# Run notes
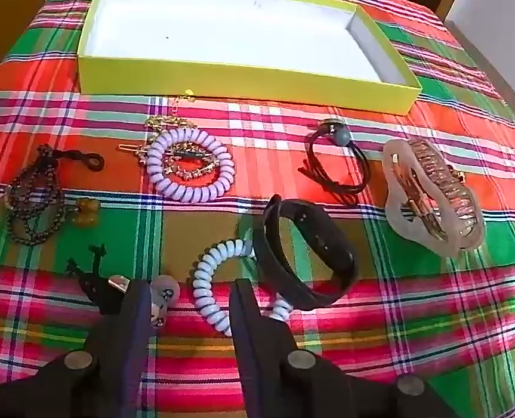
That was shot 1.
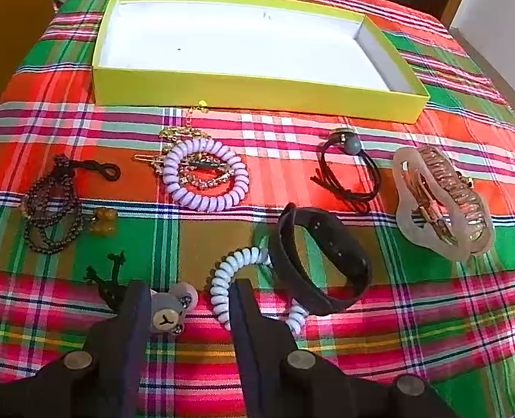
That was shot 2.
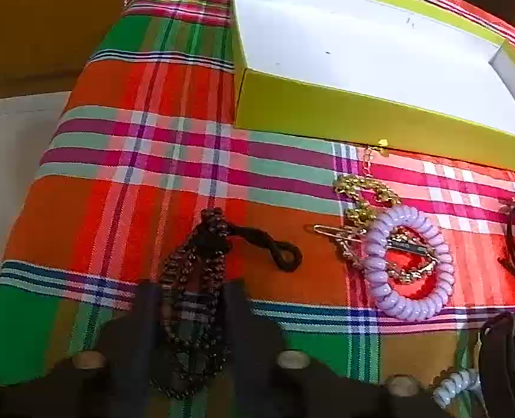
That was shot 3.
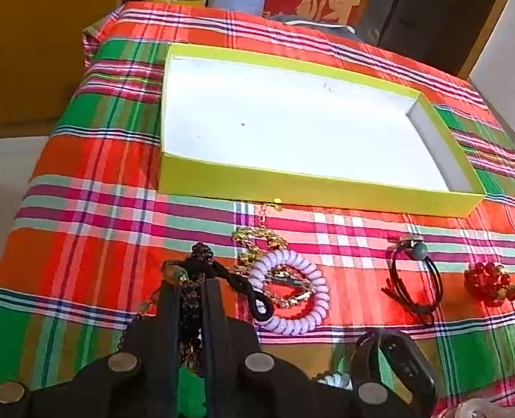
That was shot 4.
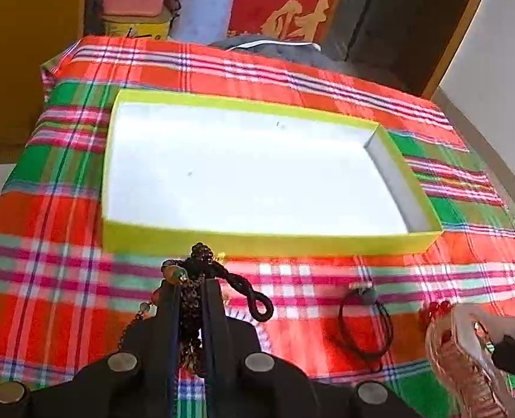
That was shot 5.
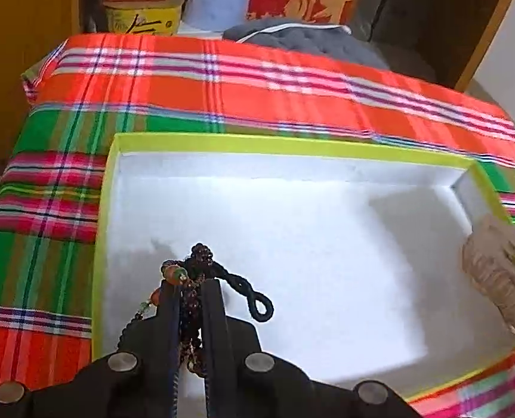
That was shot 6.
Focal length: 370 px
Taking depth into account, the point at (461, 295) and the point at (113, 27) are 850 millimetres apart.
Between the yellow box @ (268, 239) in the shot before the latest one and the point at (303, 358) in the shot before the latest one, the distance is 82 millimetres.
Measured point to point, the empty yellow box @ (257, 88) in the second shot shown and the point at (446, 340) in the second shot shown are 215 millimetres apart.
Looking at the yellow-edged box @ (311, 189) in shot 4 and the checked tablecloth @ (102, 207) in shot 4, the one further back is the yellow-edged box.
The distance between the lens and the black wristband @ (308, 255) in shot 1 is 211 millimetres.
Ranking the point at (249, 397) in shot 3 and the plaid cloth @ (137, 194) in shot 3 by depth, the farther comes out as the plaid cloth @ (137, 194) in shot 3.
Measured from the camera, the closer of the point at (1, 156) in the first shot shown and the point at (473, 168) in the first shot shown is the point at (1, 156) in the first shot shown.
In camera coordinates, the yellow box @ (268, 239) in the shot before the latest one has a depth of 241 millimetres.
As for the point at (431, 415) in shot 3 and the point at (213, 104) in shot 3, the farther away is the point at (213, 104) in shot 3.
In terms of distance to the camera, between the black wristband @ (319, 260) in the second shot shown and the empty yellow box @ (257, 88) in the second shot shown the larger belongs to the empty yellow box.
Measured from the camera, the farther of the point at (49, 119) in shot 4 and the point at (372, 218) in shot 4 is the point at (49, 119) in shot 4.
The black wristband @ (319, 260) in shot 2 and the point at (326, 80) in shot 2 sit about 184 millimetres from each other.
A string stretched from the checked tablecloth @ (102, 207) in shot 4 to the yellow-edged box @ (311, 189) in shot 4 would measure 135 millimetres.
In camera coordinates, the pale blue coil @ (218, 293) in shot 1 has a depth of 185 millimetres.
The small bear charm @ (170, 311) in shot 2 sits 157 millimetres from the camera.
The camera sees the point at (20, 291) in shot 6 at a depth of 149 millimetres.
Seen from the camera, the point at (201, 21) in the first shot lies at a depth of 317 millimetres.
